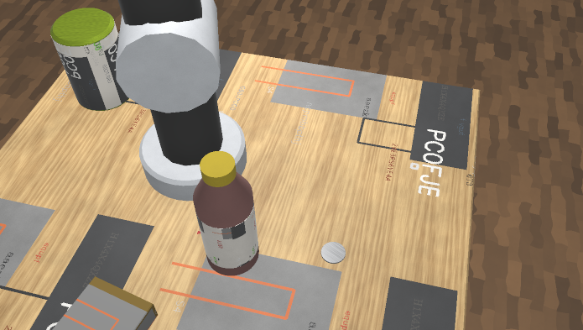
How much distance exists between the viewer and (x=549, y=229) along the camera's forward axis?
1492 millimetres

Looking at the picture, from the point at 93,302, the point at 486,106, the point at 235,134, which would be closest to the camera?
the point at 93,302

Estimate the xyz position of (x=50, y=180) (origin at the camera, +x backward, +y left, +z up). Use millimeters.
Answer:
(-657, 279, -18)

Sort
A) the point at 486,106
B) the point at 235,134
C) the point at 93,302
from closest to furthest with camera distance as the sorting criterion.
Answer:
the point at 93,302
the point at 235,134
the point at 486,106

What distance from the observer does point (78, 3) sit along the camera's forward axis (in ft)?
7.263

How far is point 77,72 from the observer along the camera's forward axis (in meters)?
0.680

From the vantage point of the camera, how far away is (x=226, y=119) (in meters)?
0.669

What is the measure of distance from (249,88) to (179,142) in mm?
191

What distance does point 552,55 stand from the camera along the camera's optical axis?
1.968 m

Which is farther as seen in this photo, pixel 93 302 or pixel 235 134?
pixel 235 134

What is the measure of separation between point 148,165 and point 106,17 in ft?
0.641

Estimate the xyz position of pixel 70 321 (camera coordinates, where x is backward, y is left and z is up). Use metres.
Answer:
(-0.516, 0.201, -0.143)

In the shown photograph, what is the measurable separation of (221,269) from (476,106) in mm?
396

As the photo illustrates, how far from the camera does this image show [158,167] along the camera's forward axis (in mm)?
621

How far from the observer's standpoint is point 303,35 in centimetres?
206.2

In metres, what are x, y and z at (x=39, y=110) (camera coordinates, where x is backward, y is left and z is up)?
(-0.734, 0.326, 0.071)

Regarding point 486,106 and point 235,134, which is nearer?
point 235,134

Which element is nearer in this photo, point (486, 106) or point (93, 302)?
point (93, 302)

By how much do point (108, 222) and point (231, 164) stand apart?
21.1 cm

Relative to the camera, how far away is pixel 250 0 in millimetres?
2215

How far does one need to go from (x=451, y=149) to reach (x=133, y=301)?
1.317 feet

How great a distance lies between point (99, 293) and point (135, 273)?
4.8 centimetres

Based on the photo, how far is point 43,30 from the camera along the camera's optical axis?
210.2cm
